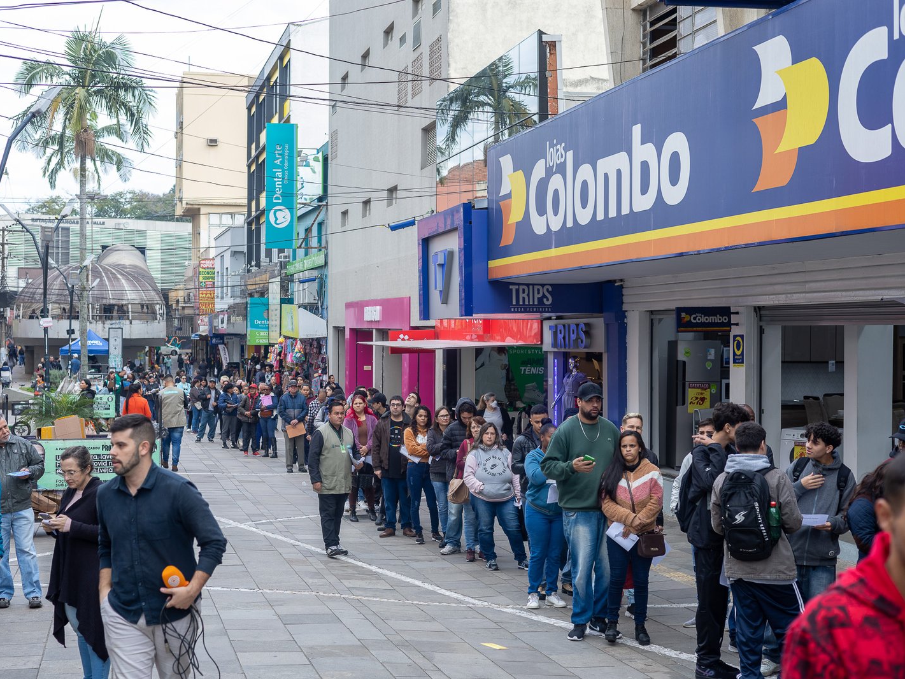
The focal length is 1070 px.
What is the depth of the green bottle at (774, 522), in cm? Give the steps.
Edges: (771, 500), (775, 543)
Real size ≈ 26.5 cm
Size in the image = √((775 - 771)² + (543 - 500)²) = 43 px
Depth = focal length · real size / size in the image = 1070 · 26.5 / 43 = 659.4 cm
